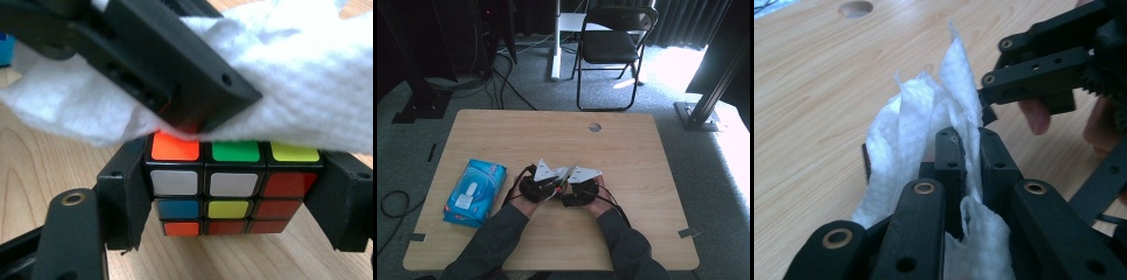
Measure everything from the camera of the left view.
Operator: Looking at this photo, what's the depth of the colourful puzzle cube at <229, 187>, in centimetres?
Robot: 8.1cm
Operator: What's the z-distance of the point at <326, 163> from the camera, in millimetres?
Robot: 73mm
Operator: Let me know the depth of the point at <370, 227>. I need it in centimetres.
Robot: 6.4cm
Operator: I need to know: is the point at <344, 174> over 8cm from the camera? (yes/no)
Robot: No
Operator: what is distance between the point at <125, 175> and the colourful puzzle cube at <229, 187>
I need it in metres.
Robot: 0.033m
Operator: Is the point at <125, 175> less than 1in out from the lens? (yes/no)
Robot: No
